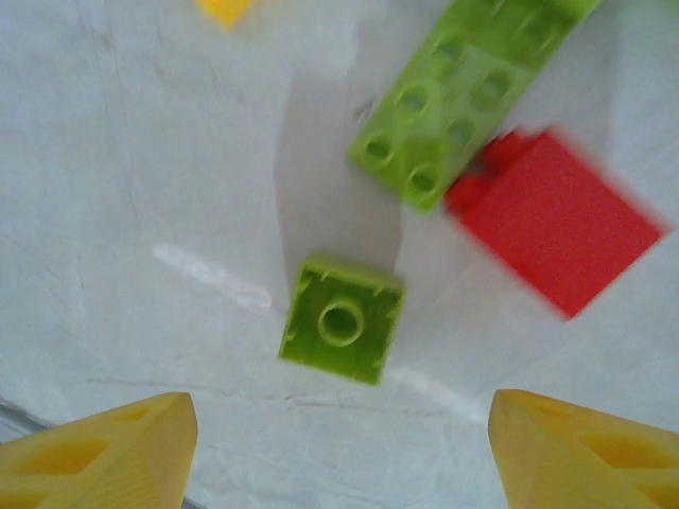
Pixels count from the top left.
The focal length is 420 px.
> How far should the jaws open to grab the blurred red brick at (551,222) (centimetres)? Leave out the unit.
3.0
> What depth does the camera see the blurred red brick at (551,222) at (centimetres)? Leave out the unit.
10.0
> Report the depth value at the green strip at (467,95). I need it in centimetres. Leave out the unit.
11.6
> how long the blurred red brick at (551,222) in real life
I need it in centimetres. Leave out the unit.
4.7
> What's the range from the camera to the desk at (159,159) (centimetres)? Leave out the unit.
14.4
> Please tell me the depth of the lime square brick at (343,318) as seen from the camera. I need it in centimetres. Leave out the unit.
12.7
